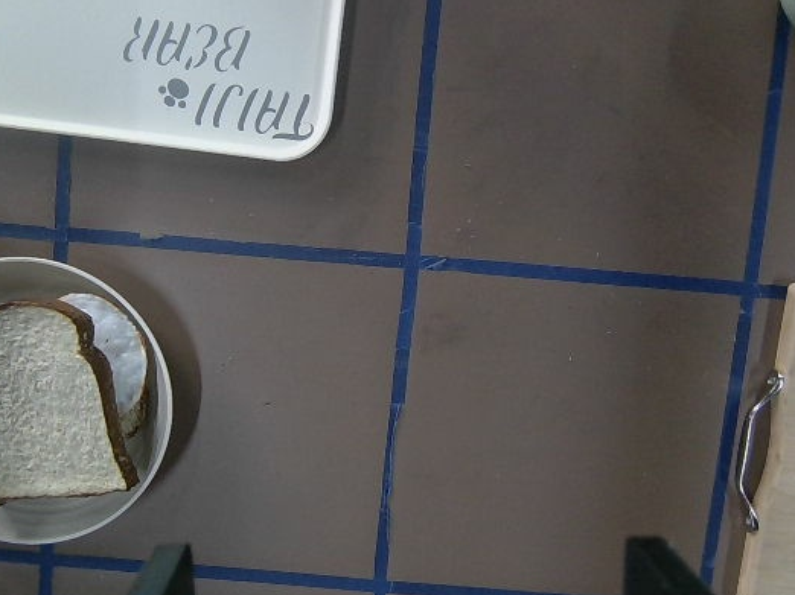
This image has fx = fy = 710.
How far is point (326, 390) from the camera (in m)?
0.496
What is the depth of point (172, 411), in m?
0.499
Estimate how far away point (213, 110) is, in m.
0.474
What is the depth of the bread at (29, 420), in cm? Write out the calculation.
Physical span: about 12.9 cm
Endpoints: (1, 306), (48, 495)
Apparent span = sqrt((48 - 1)^2 + (495 - 306)^2) = 195 px
Distance from the camera = focal length * physical span / apparent span = 710 * 12.9 / 195 = 47.0 cm
